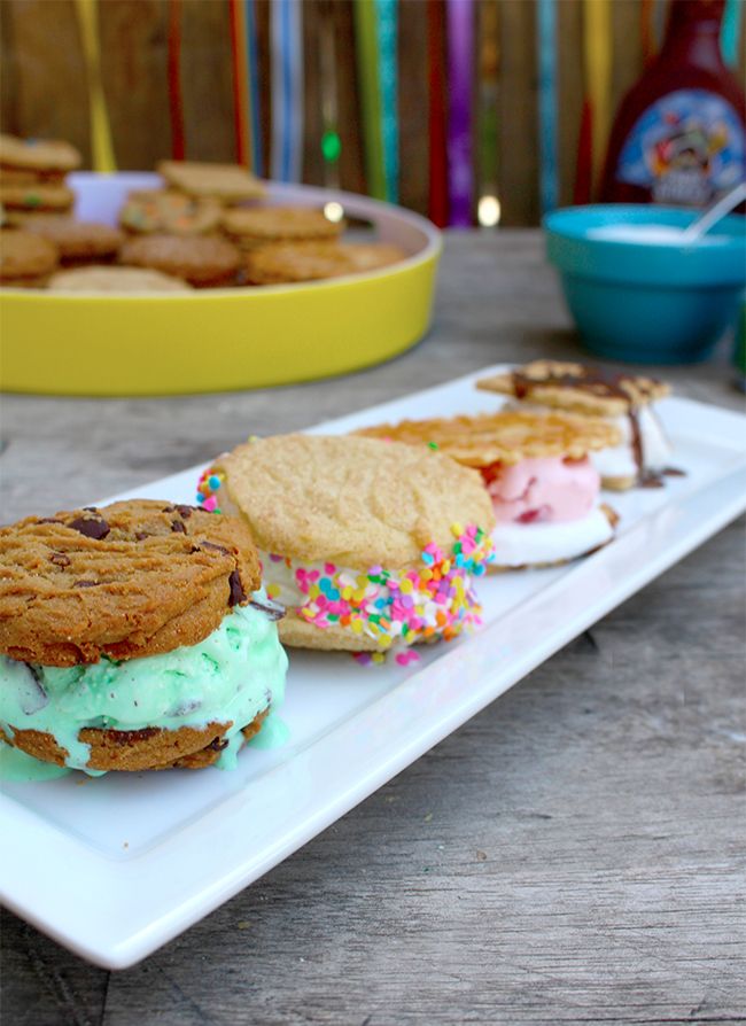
Question: Which is farther from the spot the photo was taken from, the pink strawberry ice cream at (543, 490) or the bottle label? Tell me briefly.
Answer: Looks like the bottle label.

Question: Do you know how wide the bottle label is? Roughly is fine. Tell me briefly.
Answer: 8 cm

Question: How far would I have to move to get from the bottle label at (685, 148) to the pink strawberry ice cream at (543, 490) in a straight line? Roughly is fine. Tell me briefly.
Answer: Around 51 cm.

